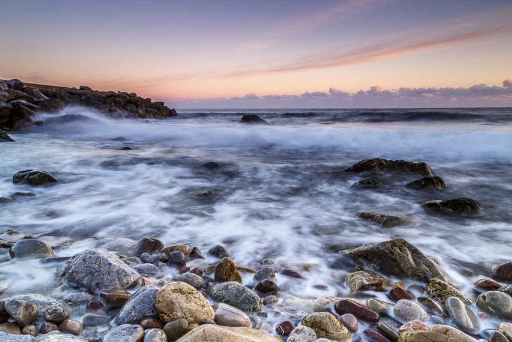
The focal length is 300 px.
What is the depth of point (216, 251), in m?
2.982
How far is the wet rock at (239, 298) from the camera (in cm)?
208.2
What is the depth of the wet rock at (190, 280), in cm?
230.7
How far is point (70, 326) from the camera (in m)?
1.736
